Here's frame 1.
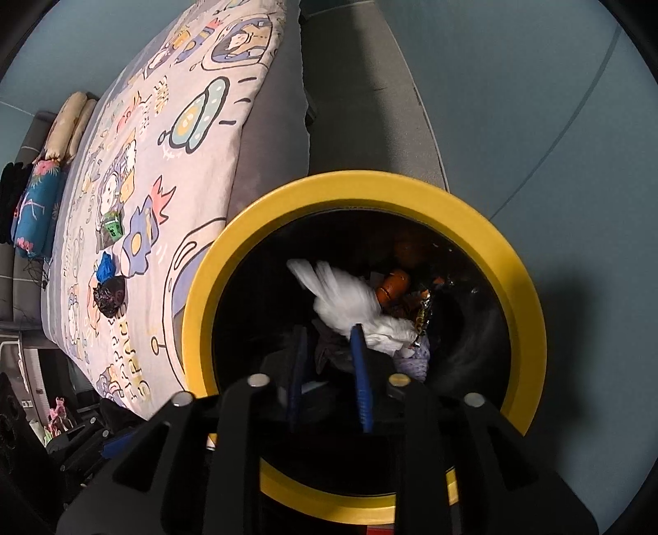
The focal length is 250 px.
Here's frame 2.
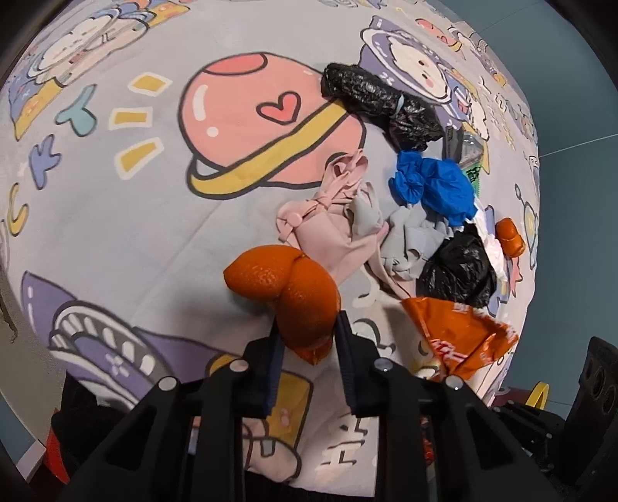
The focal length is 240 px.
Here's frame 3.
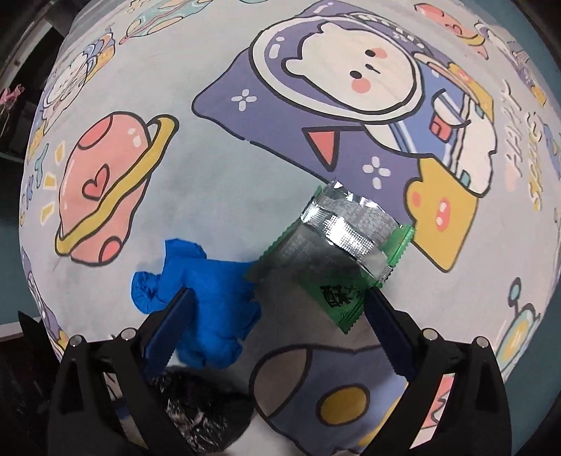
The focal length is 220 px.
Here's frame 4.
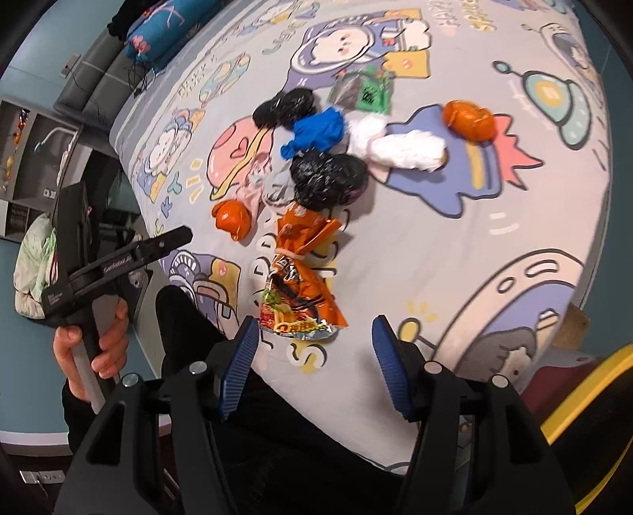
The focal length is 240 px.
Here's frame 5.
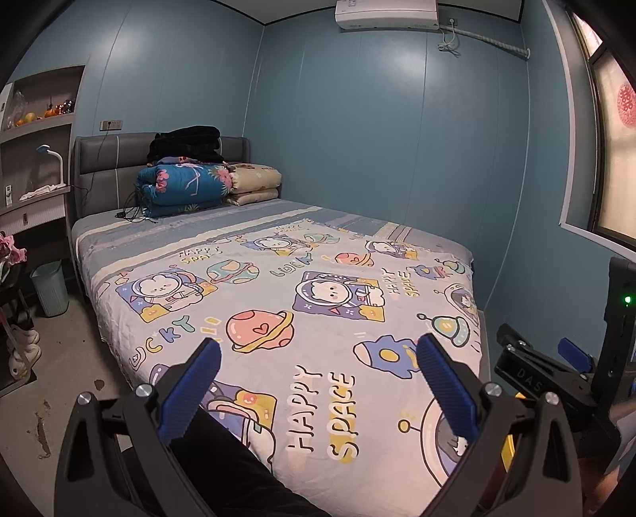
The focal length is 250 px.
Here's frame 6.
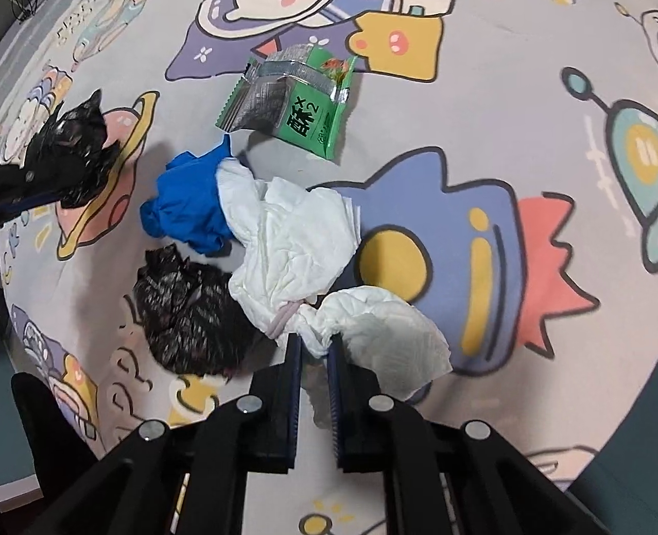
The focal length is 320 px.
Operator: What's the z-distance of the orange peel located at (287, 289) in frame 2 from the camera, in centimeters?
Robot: Estimated at 10.1 centimeters.
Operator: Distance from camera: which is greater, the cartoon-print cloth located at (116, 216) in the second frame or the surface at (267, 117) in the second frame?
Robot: The surface at (267, 117) in the second frame is more distant.
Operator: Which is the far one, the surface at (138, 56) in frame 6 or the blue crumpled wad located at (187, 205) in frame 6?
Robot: I'd go with the surface at (138, 56) in frame 6.
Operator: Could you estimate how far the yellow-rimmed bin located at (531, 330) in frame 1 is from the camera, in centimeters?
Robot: Estimated at 11.1 centimeters.
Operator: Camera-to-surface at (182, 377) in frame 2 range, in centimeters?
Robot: Roughly 11.7 centimeters from the viewpoint.
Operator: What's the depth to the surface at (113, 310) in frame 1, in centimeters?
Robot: Estimated at 33.5 centimeters.
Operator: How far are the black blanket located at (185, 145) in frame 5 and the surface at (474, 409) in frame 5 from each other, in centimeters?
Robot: Approximately 182.5 centimeters.
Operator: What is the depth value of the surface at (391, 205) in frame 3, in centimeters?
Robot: 13.1 centimeters or so.
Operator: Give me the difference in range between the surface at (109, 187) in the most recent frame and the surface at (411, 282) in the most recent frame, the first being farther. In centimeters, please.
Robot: Depth difference is 5.7 centimeters.
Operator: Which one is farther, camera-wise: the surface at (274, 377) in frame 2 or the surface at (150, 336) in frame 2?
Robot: The surface at (150, 336) in frame 2.
